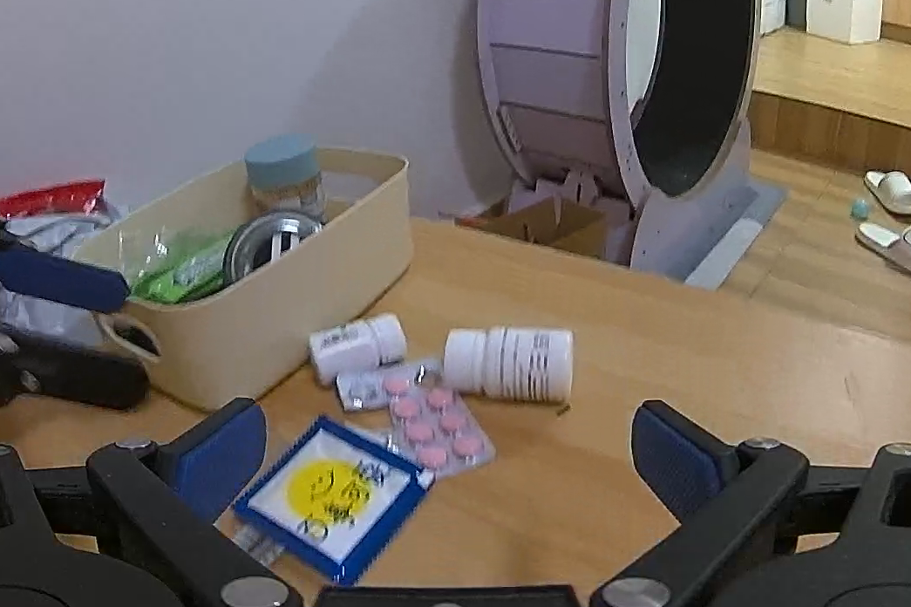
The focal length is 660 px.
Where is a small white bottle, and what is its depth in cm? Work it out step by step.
Position in the image: (356, 344)
Endpoints: (311, 363), (404, 332)
Apparent size = sqrt((404 - 311)**2 + (363 - 332)**2) = 98 px
True size ~ 5.0 cm
Distance from the camera = focal length * true size / apparent size = 660 * 5.0 / 98 = 33.7 cm
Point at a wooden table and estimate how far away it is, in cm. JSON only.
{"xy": [823, 371], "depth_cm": 29.6}
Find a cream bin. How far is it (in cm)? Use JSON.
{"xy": [291, 310], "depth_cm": 32.3}
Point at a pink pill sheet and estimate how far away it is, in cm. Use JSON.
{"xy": [439, 426], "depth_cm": 29.4}
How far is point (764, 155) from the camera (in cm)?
183.0
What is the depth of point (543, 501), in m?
0.26
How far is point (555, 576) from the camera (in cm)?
22.0
